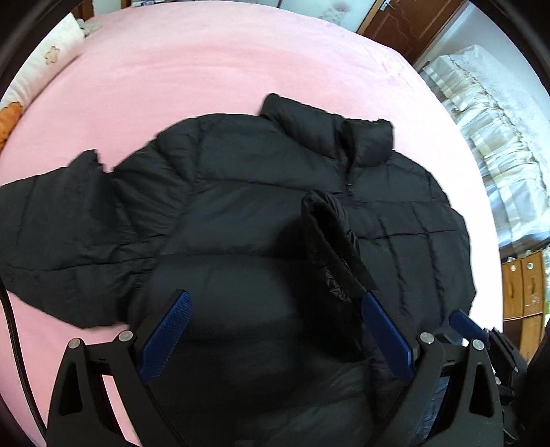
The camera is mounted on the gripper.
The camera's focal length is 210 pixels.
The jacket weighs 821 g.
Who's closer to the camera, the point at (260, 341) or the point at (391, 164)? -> The point at (260, 341).
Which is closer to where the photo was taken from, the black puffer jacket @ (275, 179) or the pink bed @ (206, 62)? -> The black puffer jacket.
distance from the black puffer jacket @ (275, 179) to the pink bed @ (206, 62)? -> Approx. 339 mm.
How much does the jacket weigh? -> 821 g
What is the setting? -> A bed with a pink cover
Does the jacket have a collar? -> Yes, the jacket has a collar.
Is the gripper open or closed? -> Open
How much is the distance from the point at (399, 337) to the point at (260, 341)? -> Approx. 120 mm.
